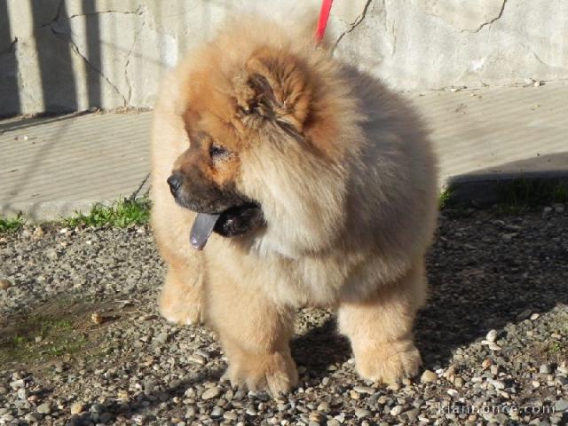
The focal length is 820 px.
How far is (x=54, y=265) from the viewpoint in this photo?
4.13 m

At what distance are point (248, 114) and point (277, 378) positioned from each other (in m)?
0.96

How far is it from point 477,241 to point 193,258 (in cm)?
152

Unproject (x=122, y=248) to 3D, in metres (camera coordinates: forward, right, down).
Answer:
(4.30, -0.85, 0.19)

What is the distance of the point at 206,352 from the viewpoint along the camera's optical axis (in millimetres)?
3188

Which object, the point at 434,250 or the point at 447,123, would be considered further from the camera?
the point at 447,123

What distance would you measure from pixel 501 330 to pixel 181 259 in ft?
4.34

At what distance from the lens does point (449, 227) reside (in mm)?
4305

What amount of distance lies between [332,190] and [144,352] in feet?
4.00

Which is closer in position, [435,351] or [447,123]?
[435,351]

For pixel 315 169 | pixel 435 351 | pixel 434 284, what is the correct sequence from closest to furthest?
pixel 315 169
pixel 435 351
pixel 434 284

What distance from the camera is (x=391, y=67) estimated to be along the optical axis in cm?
658

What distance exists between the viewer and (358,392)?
285cm

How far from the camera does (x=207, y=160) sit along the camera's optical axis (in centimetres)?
252

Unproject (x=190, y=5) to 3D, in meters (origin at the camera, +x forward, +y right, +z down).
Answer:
(6.50, -0.74, -1.64)

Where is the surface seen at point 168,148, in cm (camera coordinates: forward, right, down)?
(317, -45, -25)

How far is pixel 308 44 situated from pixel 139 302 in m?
1.59

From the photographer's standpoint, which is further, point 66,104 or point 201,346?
point 66,104

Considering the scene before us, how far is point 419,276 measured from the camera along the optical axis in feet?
9.80

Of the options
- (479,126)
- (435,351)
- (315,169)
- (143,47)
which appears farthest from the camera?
(143,47)

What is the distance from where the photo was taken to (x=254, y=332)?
2.85 meters

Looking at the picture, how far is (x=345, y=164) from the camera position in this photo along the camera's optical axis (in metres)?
2.44

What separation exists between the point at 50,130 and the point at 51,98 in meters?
0.59
